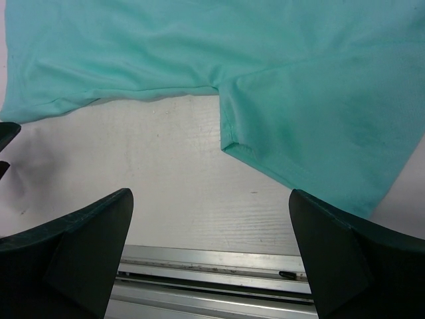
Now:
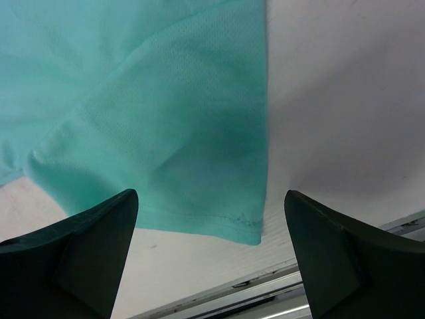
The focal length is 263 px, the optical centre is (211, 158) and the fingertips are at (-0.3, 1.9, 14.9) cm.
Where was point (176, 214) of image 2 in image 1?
[309, 174]
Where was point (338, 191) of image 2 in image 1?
out of view
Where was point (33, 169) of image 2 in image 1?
[229, 89]
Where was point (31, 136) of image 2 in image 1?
[242, 69]
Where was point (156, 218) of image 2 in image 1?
[285, 168]
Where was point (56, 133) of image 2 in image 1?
[263, 75]
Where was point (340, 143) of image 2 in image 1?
out of view
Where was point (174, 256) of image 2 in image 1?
[264, 209]
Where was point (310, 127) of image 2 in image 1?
out of view
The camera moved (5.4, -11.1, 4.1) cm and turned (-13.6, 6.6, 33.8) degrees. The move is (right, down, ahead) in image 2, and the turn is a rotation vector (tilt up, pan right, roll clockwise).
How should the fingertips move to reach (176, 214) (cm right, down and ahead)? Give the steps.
Same point in image 1: (309, 174)
Lens distortion: small
Without the rotation = (309, 174) rotated by (13.6, -6.6, -33.8) degrees = (255, 66)
Disparity in y = 66 - 214 = -148 px
Pixels from centre = 66 - 158 = -92 px
Depth = (focal length · move down - pixels from centre · move ahead) / disparity = (263 · (-11.1) - (-92) · 4.1) / (-148) = (-2919.3 - (-377.2)) / (-148) = -2542.1 / (-148) = 17.2 cm
Right of the camera = (x - centre x) · depth / focal length = (176 - 211) · 17.2 / 263 = -2.3 cm
Down from the camera = (y - centre y) · depth / focal length = (214 - 158) · 17.2 / 263 = 3.7 cm
Offset = (right, down, depth) - fingertips = (-2.3, 3.7, 17.2) - (-0.3, 1.9, 14.9) = (-2.0, 1.8, 2.3) cm
If I closed now, would that point be between the fingertips? no
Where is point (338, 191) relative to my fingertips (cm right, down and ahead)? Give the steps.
Same point in image 1: out of view, so can't triangulate
Depth by eye ≈ 14.7 cm
Right of the camera = (x - centre x) · depth / focal length = (338 - 211) · 14.7 / 263 = 7.1 cm
Down from the camera = (y - centre y) · depth / focal length = (191 - 158) · 14.7 / 263 = 1.8 cm
Offset = (right, down, depth) - fingertips = (7.1, 1.8, 14.7) - (-0.3, 1.9, 14.9) = (7.4, -0.1, -0.2) cm
If I closed now, would that point be between the fingertips? no
